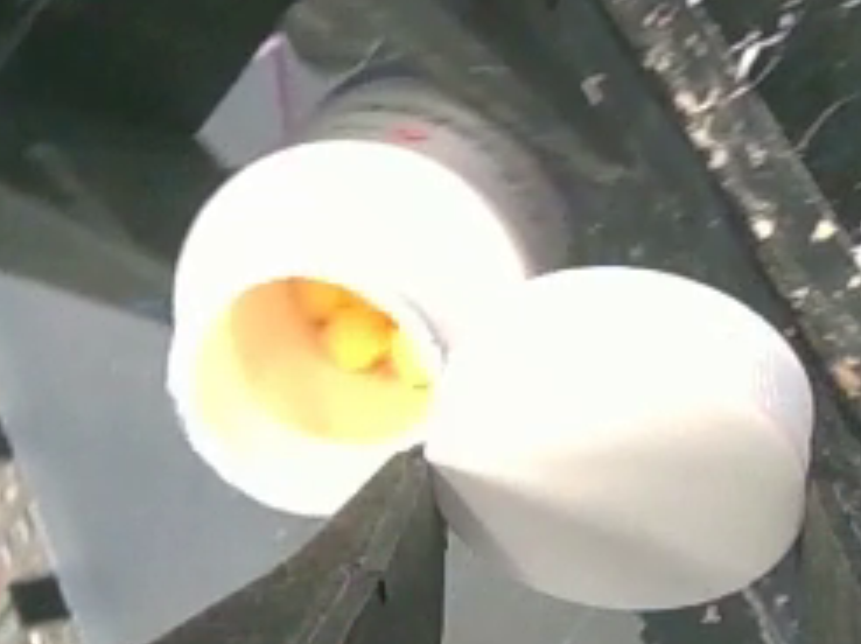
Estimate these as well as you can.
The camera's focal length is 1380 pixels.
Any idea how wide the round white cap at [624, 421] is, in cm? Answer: 3.8 cm or so.
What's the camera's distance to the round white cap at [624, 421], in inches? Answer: 5.2 in, roughly.
